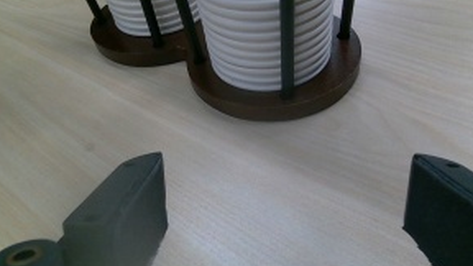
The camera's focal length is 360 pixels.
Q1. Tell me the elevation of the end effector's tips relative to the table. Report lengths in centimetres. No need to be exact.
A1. 5

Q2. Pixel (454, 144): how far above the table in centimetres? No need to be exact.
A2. 0

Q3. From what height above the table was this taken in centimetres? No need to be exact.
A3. 14

